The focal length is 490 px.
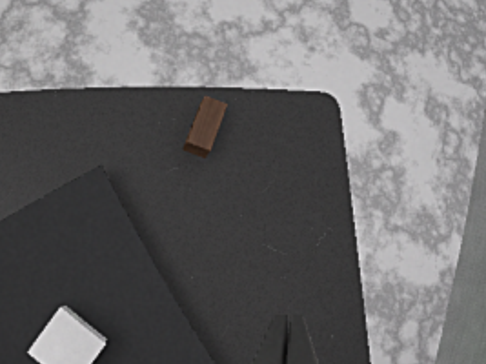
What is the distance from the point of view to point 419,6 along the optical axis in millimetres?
526

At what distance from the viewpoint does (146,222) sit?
1.278 feet

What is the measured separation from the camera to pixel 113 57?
0.413m

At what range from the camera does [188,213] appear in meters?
0.400

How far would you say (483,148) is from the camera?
80.5 centimetres

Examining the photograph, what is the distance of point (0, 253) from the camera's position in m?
0.326

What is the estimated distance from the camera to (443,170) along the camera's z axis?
484mm
